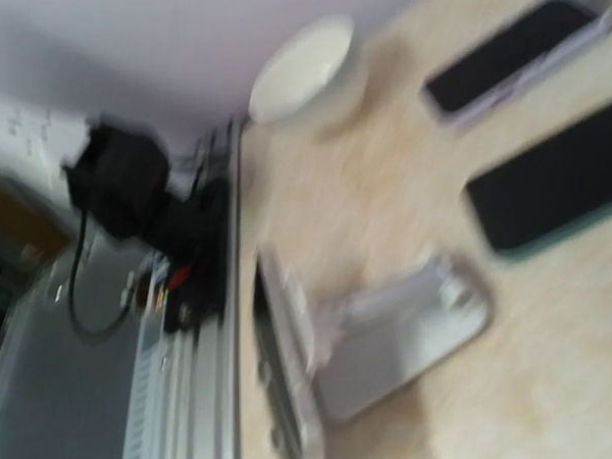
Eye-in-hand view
<question>Depth of point 480,246 minus depth of point 427,430?
(1) 11.5 cm
(2) 7.3 cm
(3) 4.6 cm
(4) 18.1 cm</question>
<answer>(3)</answer>
<question>Is it point 226,281 or point 93,322 that's closer to the camera?
(1) point 93,322
(2) point 226,281</question>
<answer>(2)</answer>
<question>For this photo, is point 541,232 or point 37,230 closer to the camera?
(1) point 37,230
(2) point 541,232</question>
<answer>(2)</answer>
<question>From this vantage point, how far off is point 330,416?
(1) 15.5 cm
(2) 8.2 cm
(3) 29.3 cm</question>
<answer>(3)</answer>
<question>What's the straight distance from point 226,281 over to point 37,230?
(1) 133.4 cm
(2) 68.6 cm</question>
<answer>(1)</answer>
